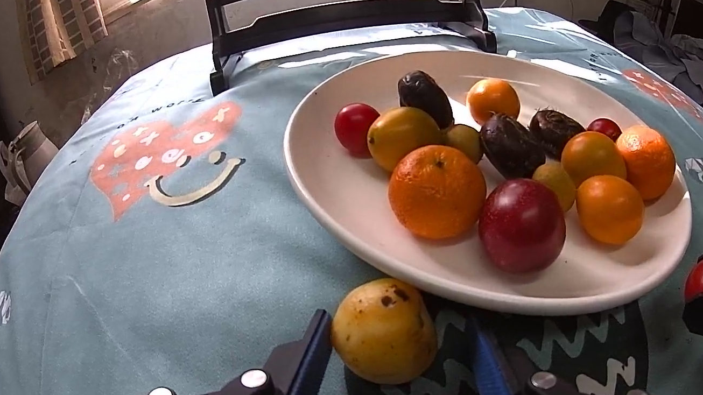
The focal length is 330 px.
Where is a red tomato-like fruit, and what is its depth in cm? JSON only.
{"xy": [521, 224], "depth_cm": 12.0}
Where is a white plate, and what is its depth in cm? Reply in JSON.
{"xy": [342, 190], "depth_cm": 17.3}
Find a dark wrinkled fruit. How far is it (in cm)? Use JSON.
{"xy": [420, 90], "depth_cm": 18.1}
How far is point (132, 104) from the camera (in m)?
0.31
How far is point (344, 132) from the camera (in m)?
0.19
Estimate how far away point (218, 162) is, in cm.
21.1
